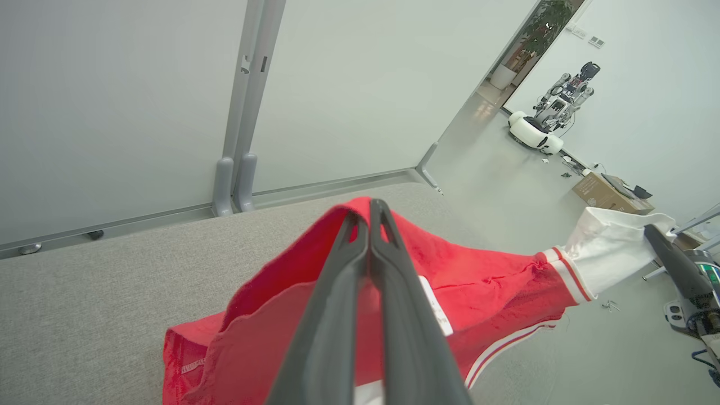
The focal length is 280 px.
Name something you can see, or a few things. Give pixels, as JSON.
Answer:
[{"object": "garment", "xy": [484, 275]}, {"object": "metal post", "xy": [242, 140]}, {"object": "cardboard box", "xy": [601, 194]}]

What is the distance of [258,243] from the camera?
360 millimetres

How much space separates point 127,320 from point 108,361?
36mm

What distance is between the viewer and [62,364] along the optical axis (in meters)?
0.210

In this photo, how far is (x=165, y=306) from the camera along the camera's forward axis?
0.269m

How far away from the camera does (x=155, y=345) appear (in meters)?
0.247

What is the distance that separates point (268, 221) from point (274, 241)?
0.038 meters

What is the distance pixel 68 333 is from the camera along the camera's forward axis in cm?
22.5

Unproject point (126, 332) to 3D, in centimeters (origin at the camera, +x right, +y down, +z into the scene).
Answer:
(-21.8, 12.8, 24.4)

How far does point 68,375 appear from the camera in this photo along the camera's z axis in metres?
0.207

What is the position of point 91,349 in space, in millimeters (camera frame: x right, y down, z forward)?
(-236, 136, 225)

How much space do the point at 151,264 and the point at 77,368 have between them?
106mm

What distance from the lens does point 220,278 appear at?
30.7 centimetres

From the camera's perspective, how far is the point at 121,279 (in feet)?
0.888
